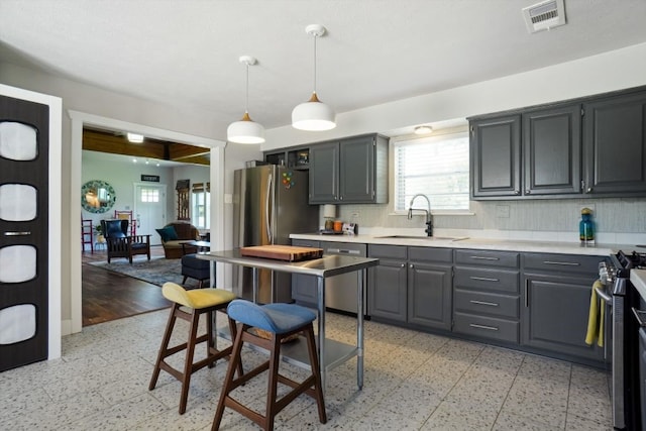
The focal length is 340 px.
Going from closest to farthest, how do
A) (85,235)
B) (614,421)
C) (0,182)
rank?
1. (614,421)
2. (0,182)
3. (85,235)

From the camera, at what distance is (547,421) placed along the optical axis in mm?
1908

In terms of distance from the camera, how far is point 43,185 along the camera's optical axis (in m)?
2.62

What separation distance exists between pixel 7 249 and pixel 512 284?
3.85 m

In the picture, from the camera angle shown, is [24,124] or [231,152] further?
[231,152]

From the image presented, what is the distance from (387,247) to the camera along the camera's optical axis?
3.50 meters

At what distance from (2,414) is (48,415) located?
0.88 ft

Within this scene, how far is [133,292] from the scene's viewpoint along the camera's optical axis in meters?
4.95

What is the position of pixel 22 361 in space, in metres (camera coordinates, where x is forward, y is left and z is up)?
(2.52, 2.21, -1.08)

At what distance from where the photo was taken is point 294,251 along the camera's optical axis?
7.10 ft

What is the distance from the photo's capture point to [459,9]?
2.12 metres

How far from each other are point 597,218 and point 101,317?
4973mm

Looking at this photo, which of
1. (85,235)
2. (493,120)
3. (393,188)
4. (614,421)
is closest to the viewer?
(614,421)

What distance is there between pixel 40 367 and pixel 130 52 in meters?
2.48

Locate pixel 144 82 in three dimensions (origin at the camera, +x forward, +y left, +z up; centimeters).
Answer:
(333, 173, 130)

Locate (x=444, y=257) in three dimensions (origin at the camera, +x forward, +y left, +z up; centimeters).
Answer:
(315, -112, -39)

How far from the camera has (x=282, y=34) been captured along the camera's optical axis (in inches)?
96.0

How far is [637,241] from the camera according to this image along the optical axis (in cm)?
278

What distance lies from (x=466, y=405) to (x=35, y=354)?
3072 millimetres

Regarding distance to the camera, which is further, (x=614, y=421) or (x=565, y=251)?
(x=565, y=251)

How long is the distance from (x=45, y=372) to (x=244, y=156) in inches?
130

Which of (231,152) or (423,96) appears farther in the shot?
(231,152)

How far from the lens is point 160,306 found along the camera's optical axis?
4.23m
